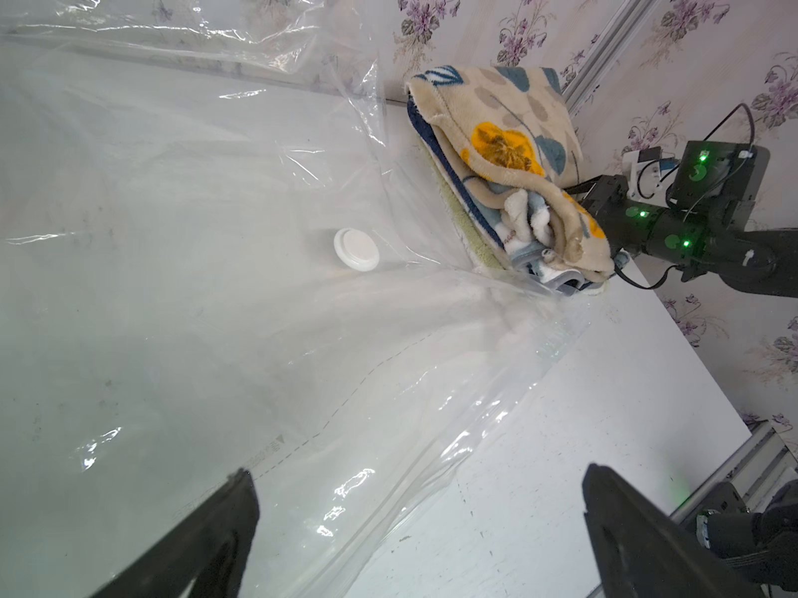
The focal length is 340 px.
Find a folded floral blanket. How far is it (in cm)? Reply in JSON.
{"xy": [500, 150], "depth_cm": 47.5}
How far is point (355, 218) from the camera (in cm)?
43.6
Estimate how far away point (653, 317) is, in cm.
61.6
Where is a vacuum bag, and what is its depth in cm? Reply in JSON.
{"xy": [160, 269], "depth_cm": 31.4}
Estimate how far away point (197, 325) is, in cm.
30.4
